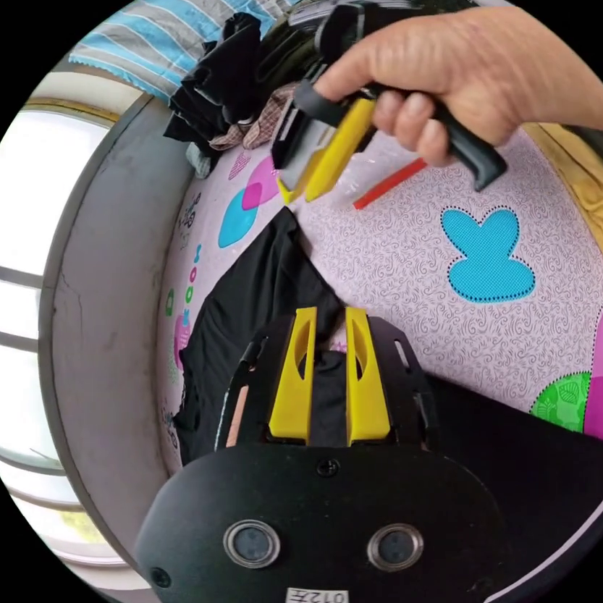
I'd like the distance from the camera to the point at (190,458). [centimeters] 54.7
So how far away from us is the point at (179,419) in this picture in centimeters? 62.4
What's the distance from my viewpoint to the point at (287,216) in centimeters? 39.3
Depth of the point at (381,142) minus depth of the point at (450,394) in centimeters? 11.3
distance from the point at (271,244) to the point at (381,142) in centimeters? 29.8
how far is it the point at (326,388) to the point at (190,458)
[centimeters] 68.2
